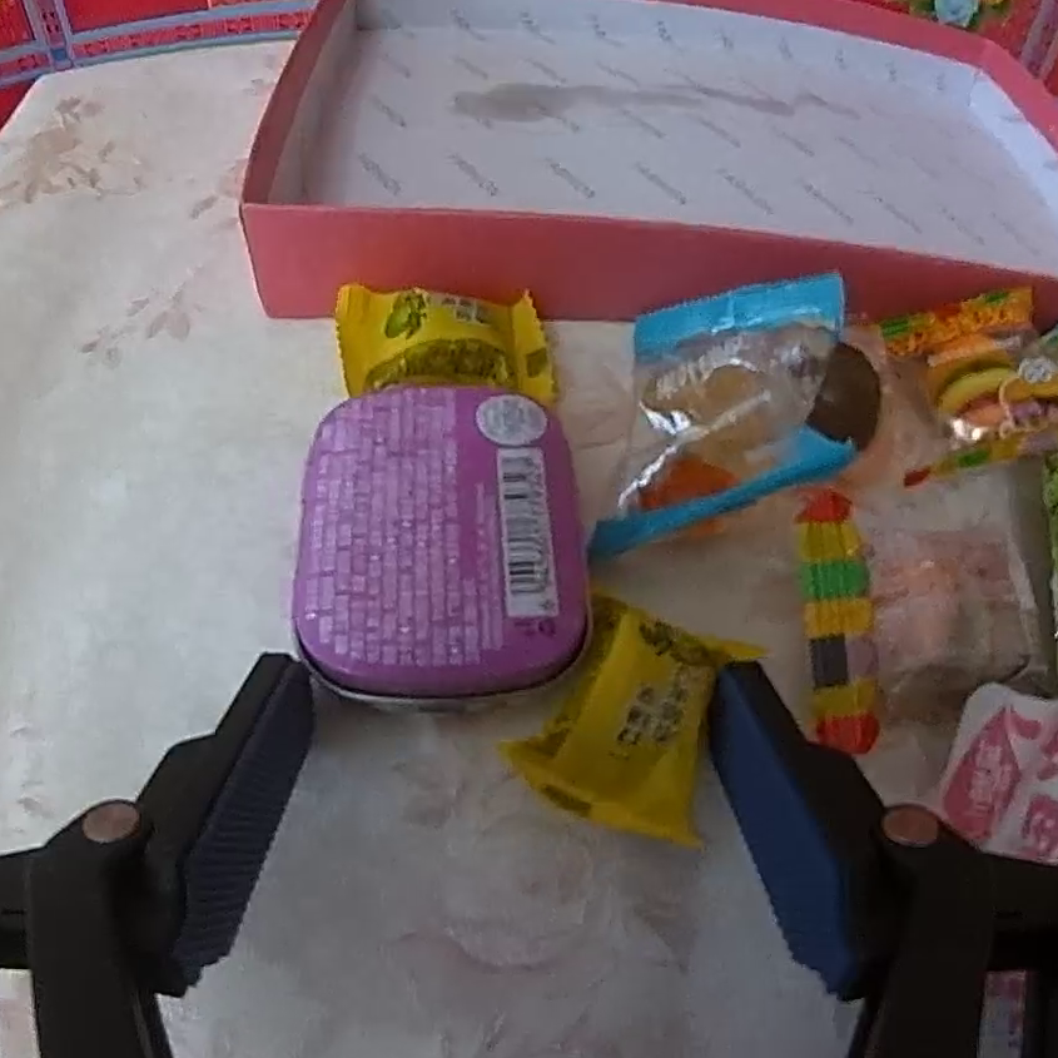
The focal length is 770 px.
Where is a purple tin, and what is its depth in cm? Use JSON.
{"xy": [442, 541], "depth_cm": 12.4}
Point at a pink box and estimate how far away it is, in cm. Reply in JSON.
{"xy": [609, 139], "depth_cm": 22.1}
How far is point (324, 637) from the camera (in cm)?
11.4
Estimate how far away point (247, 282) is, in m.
0.180
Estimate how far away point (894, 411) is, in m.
0.158
